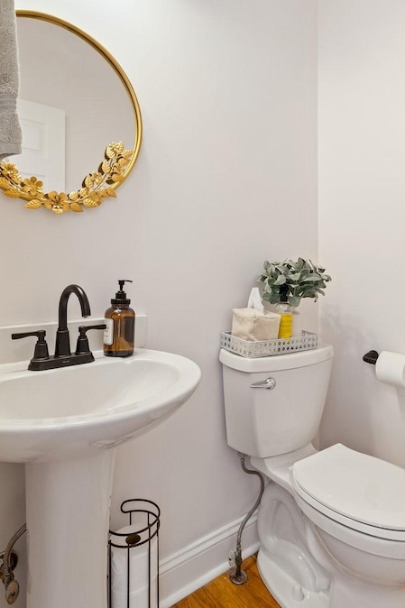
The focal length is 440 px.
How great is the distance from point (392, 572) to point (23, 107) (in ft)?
4.87

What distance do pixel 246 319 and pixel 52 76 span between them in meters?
0.92

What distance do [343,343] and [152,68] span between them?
1.27 meters

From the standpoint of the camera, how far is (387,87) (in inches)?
61.9

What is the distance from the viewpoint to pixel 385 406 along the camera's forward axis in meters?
1.69

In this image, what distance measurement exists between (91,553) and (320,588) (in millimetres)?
830

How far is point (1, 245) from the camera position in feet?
3.60

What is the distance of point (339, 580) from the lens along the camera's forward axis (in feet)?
4.24

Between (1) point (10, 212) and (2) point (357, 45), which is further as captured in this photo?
(2) point (357, 45)

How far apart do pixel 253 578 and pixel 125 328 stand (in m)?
1.02

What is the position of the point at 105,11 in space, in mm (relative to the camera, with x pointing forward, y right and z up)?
(1198, -280, 846)

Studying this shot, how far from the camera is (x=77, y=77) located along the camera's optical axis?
116 centimetres

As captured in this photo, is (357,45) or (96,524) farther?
(357,45)

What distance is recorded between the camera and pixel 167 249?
55.1 inches

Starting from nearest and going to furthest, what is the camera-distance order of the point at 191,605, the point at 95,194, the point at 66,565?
the point at 66,565 → the point at 95,194 → the point at 191,605

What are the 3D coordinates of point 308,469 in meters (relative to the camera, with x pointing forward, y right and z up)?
(1.37, 0.32, -0.49)

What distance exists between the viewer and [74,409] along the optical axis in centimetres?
110

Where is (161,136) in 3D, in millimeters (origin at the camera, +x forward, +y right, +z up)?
(1349, -129, 533)

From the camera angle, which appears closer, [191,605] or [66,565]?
[66,565]

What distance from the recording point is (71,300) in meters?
1.22

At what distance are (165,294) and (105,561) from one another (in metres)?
0.71

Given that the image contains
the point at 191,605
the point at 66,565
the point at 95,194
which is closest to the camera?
the point at 66,565

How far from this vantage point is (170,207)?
1.39 meters
